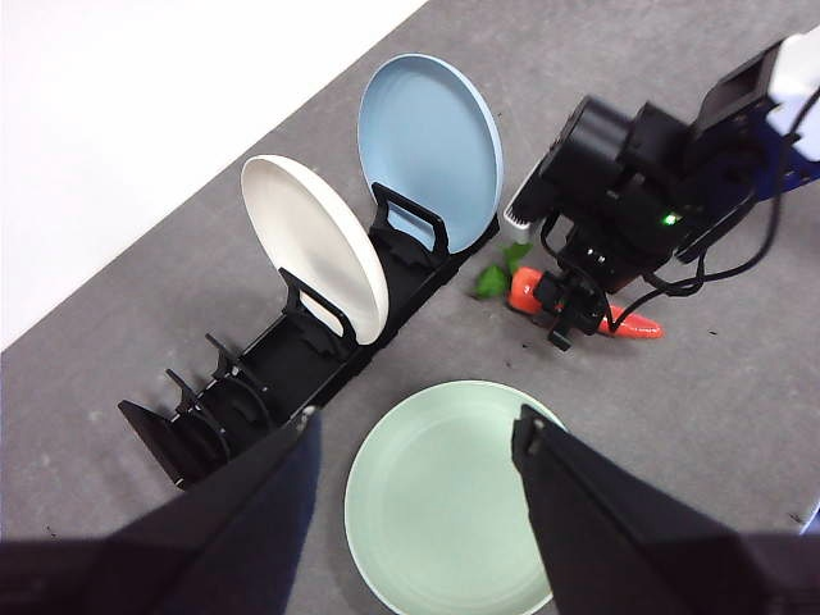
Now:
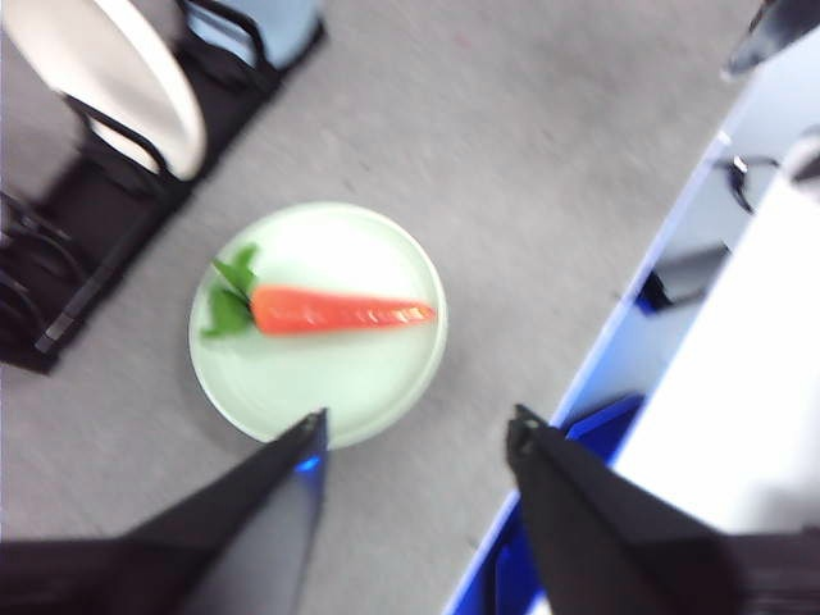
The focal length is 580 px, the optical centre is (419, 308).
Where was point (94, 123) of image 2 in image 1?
[299, 292]
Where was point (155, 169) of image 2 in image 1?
[342, 334]
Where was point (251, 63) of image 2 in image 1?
[430, 247]
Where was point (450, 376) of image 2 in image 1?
hidden
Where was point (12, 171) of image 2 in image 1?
[229, 324]
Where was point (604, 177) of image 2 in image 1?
[780, 383]
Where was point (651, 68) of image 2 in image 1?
out of view
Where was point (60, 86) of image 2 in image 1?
[279, 260]
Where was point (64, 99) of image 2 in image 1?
[279, 270]
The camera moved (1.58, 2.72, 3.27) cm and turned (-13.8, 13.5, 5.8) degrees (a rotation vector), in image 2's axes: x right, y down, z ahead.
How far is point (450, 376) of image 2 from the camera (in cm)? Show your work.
Match in image 1: hidden, so can't triangulate
Estimated depth ≈ 46.0 cm
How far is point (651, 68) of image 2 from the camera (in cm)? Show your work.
Match in image 1: out of view, so can't triangulate
Estimated depth ≈ 53.9 cm
